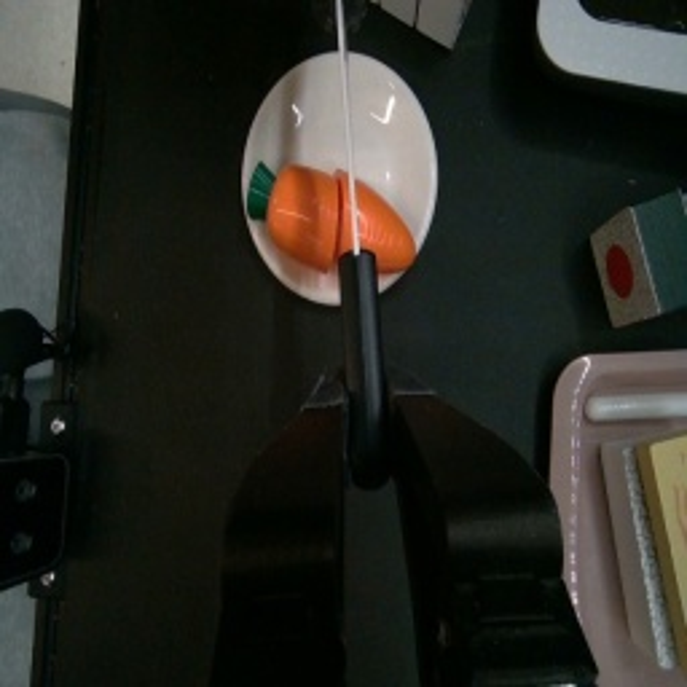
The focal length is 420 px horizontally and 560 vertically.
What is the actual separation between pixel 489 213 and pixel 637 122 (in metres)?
0.101

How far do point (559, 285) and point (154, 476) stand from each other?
0.252 m

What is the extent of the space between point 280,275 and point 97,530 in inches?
6.09

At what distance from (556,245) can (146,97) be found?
0.867ft

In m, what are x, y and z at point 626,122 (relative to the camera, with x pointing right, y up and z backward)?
(0.171, 0.100, -0.254)

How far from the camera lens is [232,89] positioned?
0.267 meters

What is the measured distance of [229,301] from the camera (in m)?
0.254

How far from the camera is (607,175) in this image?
251mm

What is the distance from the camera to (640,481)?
210mm

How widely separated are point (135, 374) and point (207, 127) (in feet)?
0.405

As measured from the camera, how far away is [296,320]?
25.1cm

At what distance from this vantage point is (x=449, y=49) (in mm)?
261

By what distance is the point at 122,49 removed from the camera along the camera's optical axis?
0.273m

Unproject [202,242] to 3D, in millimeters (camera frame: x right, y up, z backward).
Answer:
(-88, 45, -258)

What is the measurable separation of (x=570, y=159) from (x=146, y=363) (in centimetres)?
27.2

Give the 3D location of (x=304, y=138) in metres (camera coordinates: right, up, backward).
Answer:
(-0.025, 0.092, -0.253)

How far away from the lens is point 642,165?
0.251m

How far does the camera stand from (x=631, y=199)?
24.9 cm
